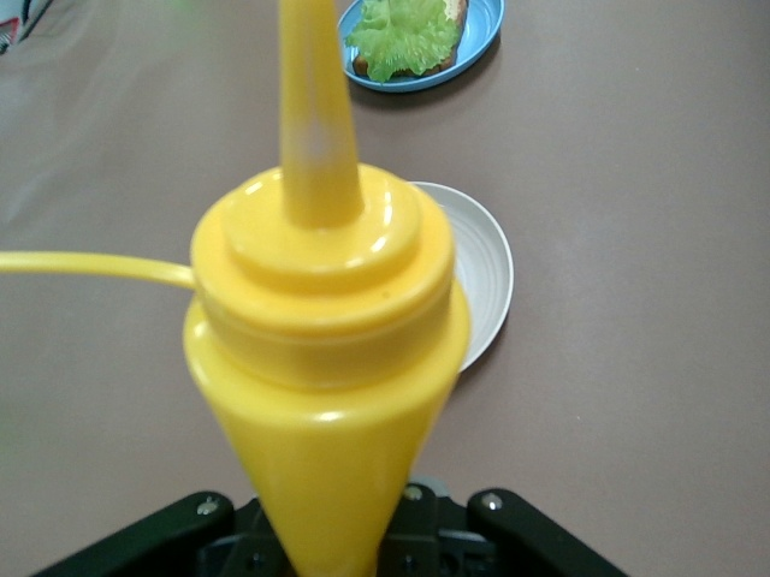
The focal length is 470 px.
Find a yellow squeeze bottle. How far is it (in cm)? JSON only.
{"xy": [327, 323], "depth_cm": 6.7}
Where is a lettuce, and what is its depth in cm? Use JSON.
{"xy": [400, 35], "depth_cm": 51.1}
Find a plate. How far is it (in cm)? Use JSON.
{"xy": [485, 261], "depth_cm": 39.2}
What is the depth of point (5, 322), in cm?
52.8
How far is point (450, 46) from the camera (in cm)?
49.6
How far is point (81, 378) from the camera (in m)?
0.465
